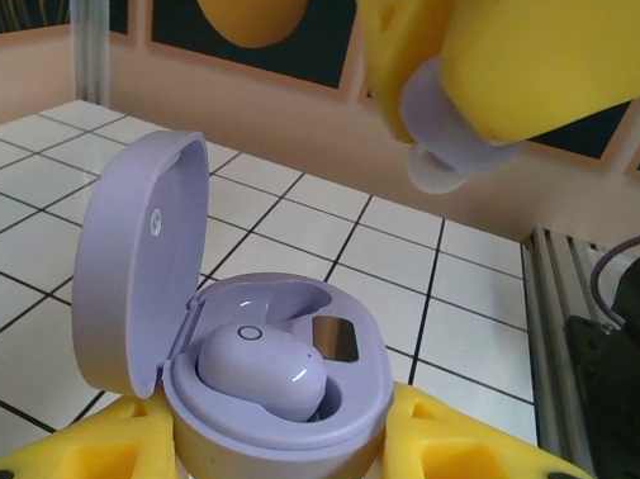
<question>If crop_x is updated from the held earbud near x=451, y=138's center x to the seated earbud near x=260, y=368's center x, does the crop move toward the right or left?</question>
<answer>left</answer>
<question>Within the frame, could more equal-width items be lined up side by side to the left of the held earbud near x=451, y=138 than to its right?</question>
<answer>yes</answer>
